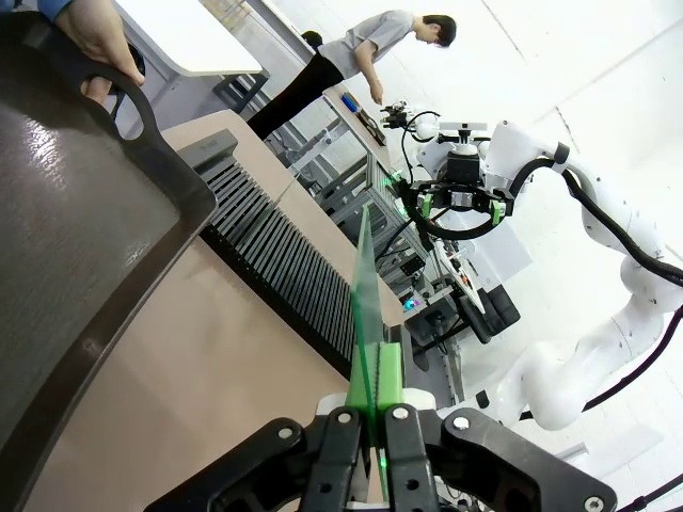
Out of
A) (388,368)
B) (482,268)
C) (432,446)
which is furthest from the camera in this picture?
(482,268)

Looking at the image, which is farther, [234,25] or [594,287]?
[594,287]

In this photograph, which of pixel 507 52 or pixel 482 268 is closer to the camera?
pixel 482 268

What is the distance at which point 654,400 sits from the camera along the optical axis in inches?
82.74

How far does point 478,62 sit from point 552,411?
11.066ft

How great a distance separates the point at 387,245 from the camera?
7.400 ft

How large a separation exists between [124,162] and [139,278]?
0.120m

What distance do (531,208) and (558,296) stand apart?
0.971 meters

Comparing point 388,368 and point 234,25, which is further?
point 234,25

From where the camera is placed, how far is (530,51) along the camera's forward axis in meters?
3.003

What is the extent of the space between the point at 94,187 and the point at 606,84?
4.387 metres

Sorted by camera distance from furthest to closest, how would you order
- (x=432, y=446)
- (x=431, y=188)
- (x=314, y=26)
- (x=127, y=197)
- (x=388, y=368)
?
(x=314, y=26) > (x=431, y=188) > (x=127, y=197) > (x=388, y=368) > (x=432, y=446)

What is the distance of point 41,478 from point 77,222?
0.178 metres

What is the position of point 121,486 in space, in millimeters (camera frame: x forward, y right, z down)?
(203, -151, 154)

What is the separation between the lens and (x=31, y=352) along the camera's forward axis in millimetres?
162

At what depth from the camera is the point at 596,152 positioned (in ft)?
11.157

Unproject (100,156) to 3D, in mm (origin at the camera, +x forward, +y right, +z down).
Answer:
(276, -204, -89)

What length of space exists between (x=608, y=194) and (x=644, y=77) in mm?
3987

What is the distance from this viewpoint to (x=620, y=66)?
9.435ft

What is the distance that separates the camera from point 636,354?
2.025 feet

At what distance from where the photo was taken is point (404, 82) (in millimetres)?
3265

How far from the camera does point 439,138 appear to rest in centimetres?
57.6

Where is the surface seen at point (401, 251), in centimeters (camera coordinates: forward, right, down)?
(232.8, 36.6, -6.4)
